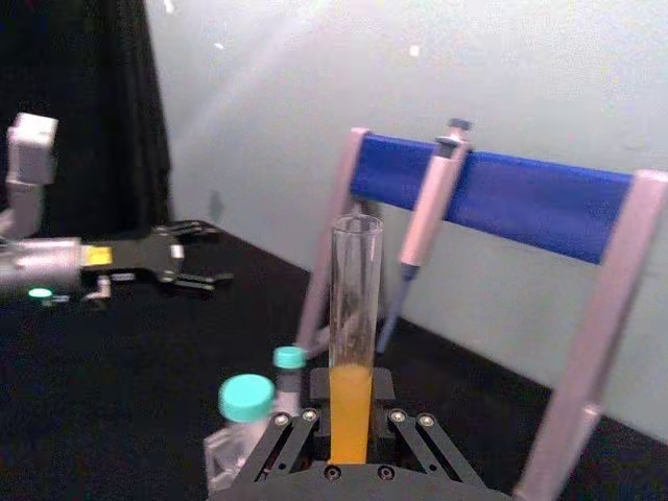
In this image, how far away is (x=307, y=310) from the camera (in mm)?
497

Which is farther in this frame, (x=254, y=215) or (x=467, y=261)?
(x=254, y=215)

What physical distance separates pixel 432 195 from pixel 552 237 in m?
0.10

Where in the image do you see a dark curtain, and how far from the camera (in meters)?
[74,103], 0.900 meters

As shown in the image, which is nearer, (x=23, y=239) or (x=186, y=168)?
(x=23, y=239)

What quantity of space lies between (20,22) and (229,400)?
94.2cm

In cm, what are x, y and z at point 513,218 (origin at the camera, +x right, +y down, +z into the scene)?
(15.2, -2.7, 34.3)

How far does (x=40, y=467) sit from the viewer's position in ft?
1.13

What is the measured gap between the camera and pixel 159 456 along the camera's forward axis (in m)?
0.36

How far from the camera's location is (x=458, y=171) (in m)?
0.36

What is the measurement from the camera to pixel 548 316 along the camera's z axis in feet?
1.51

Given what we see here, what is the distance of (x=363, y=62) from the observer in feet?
1.83

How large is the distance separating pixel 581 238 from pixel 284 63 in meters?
0.53

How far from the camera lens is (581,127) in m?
0.40

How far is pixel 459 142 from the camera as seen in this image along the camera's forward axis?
353 mm

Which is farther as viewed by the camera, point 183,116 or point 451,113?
point 183,116

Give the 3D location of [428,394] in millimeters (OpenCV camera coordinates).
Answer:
(108, 160, 457)

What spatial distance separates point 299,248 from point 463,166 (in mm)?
427
